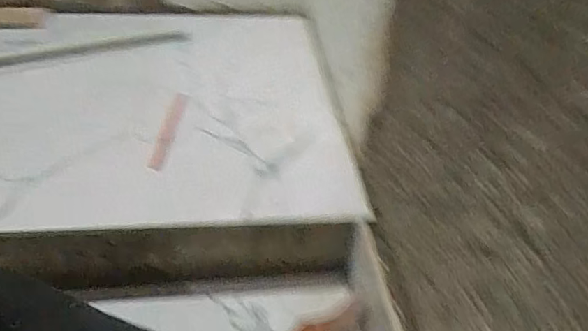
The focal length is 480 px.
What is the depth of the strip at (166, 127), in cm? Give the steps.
Opposite edges: (182, 93), (153, 170)
Physical size ≈ 11.6 cm
Apparent size = √((182 - 153)² + (170 - 93)²) = 82 px
Distance from the camera = focal length × physical size / apparent size = 480 × 11.6 / 82 = 67.9 cm
